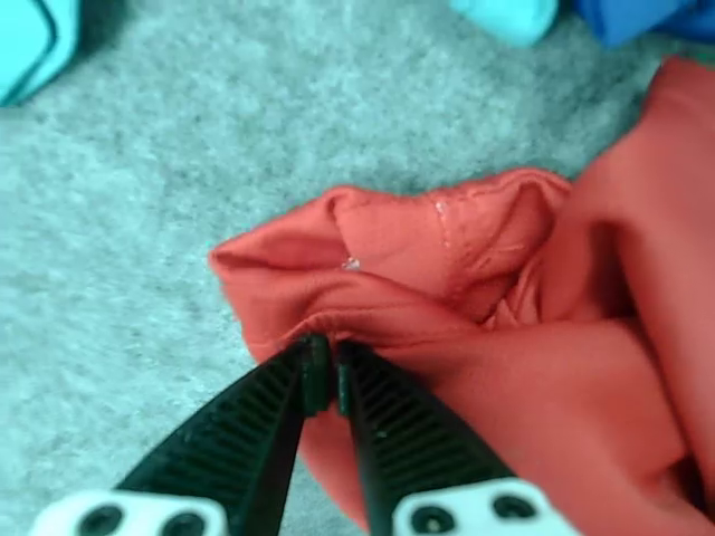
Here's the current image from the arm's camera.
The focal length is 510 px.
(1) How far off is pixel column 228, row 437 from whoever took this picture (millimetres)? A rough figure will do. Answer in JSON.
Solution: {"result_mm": 89}
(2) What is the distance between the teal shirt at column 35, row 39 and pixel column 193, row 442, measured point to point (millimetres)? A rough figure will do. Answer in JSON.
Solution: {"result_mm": 77}
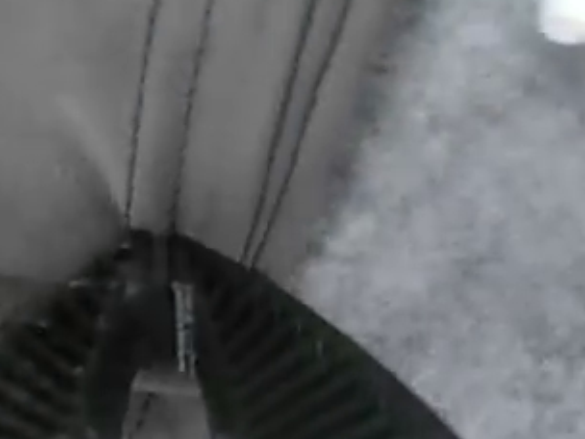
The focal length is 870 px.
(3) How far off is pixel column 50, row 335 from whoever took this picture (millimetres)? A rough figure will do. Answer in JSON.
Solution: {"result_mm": 106}
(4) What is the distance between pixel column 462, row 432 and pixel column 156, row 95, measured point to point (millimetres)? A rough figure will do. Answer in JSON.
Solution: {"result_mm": 74}
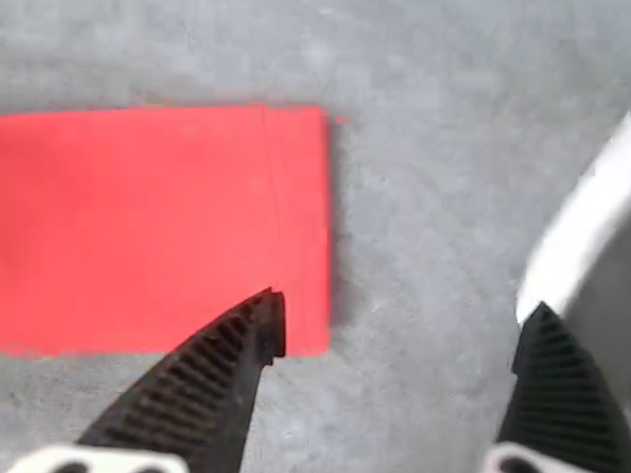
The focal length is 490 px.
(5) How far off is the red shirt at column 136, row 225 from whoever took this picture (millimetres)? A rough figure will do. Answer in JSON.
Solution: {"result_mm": 220}
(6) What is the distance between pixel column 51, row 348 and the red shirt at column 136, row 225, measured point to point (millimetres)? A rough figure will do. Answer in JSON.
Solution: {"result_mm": 85}
